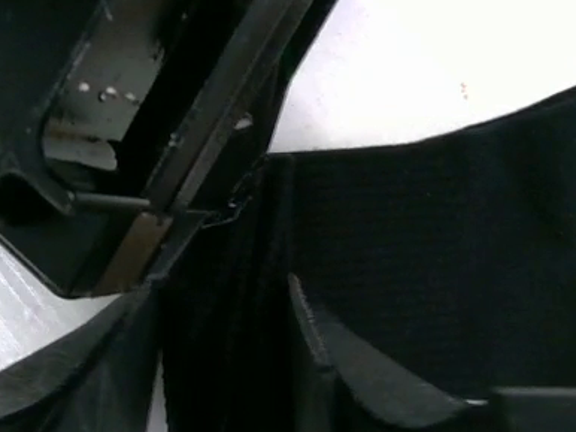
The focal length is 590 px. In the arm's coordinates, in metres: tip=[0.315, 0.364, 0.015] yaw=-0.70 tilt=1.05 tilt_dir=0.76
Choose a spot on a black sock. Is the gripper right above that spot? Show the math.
Black sock: at (230, 346)
Where the gripper would land: (221, 294)
Gap right in the image: about 0.002 m
Gap up in the image: about -0.013 m
Image right, in the arm's axes = (cos(yaw), sin(yaw)) = (cos(-0.70), sin(-0.70)) = (0.765, -0.644)
Image up, in the arm's axes = (-sin(yaw), cos(yaw)) = (0.644, 0.765)
Move = gap right * image right + gap up * image up = 0.002 * (0.765, -0.644) + (-0.013) * (0.644, 0.765) = (-0.007, -0.011) m
Goal = tip + move = (0.315, 0.364) + (-0.007, -0.011) = (0.308, 0.353) m
Distance to move = sqrt((-0.007)^2 + (-0.011)^2) = 0.013 m
Lined up (within 0.02 m)? 0.013 < 0.02, so yes
